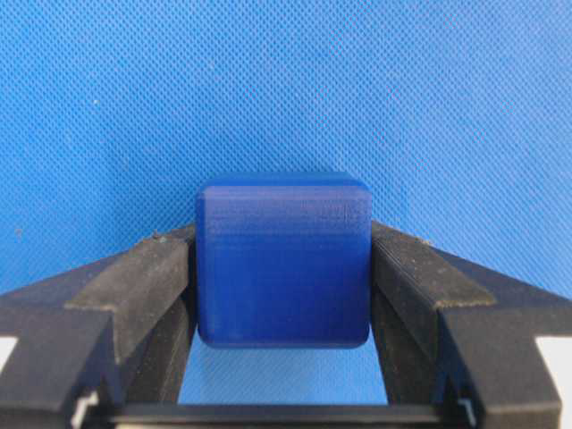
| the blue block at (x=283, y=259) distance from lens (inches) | 5.2 |
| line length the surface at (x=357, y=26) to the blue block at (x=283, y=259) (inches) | 3.0 |
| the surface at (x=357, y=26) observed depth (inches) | 6.6 |
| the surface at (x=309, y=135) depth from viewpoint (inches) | 6.8 |
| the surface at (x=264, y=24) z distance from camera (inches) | 6.5 |
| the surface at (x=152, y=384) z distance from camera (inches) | 4.9 |
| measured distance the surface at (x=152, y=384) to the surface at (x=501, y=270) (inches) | 4.5 |
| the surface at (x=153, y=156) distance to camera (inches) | 6.8 |
